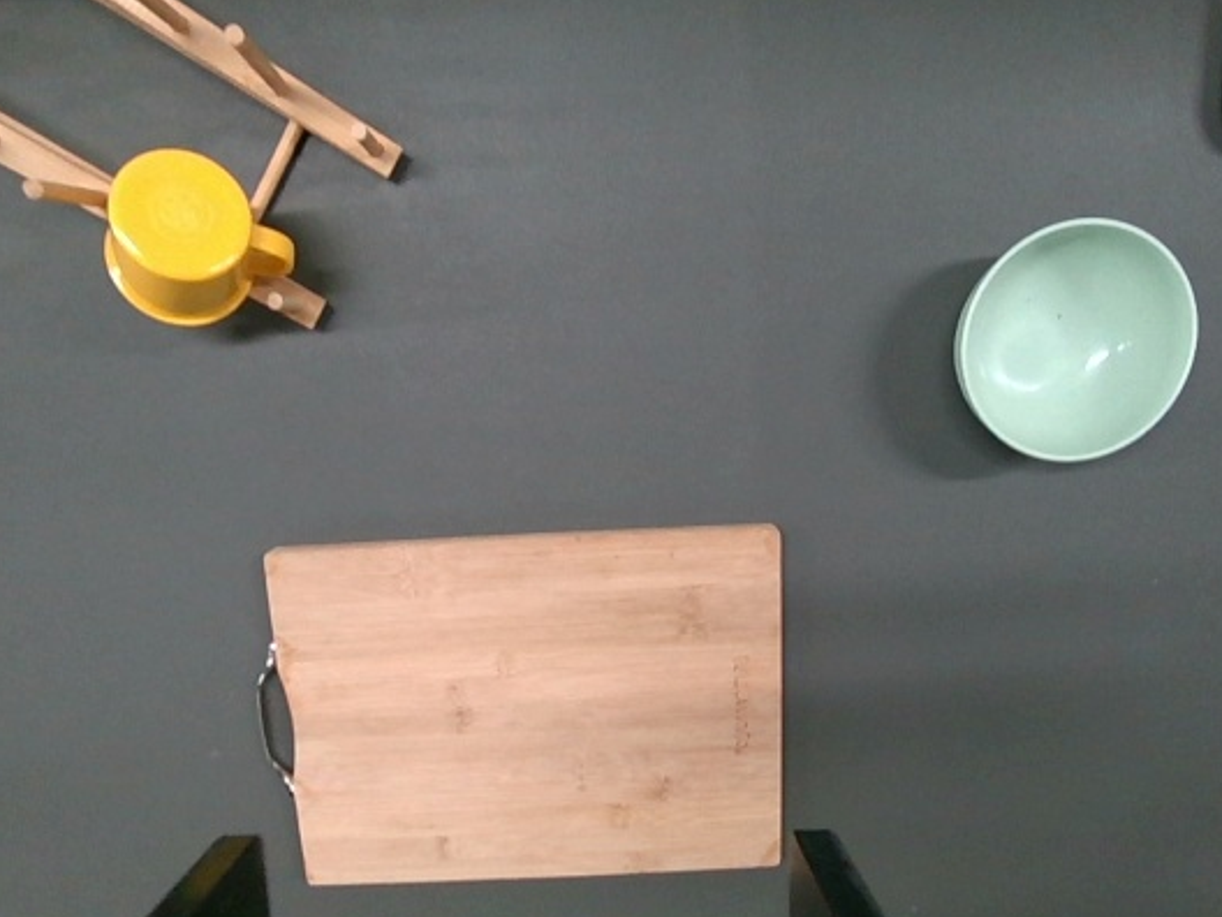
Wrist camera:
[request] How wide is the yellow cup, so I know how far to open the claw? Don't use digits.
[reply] four inches
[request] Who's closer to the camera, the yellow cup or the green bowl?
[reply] the yellow cup
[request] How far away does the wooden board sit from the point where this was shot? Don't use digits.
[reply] twenty-three inches
